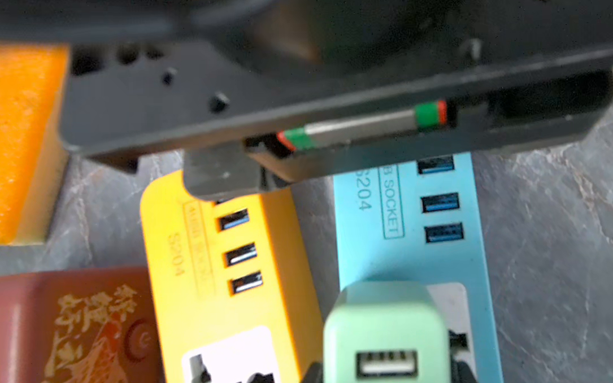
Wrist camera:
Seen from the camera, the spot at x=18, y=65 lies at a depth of 206 millimetres.
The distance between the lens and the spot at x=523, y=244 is 132 millimetres.
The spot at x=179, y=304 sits 147 millimetres from the camera.
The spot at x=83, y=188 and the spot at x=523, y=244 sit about 202 millimetres from each other.
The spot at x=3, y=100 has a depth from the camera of 206 millimetres.
